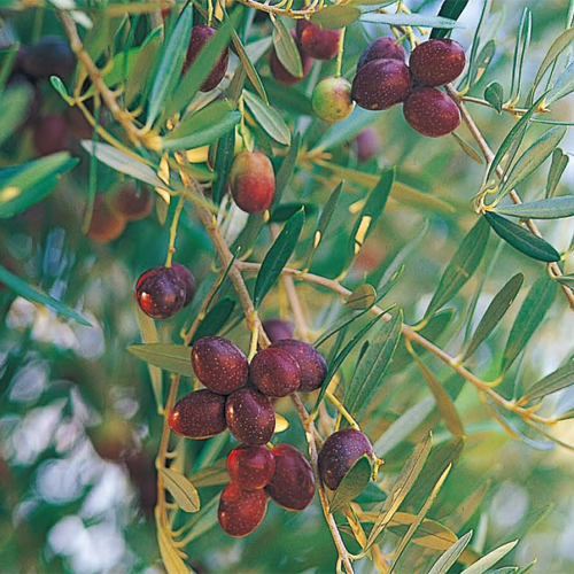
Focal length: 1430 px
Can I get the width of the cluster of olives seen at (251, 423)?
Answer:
approximately 4.8 centimetres
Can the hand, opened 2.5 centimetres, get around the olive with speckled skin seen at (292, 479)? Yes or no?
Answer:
yes
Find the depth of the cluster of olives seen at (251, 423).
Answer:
approximately 43.5 centimetres
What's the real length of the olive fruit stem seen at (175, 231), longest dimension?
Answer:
approximately 2.5 centimetres
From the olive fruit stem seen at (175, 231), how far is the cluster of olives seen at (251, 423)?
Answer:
approximately 8.0 centimetres
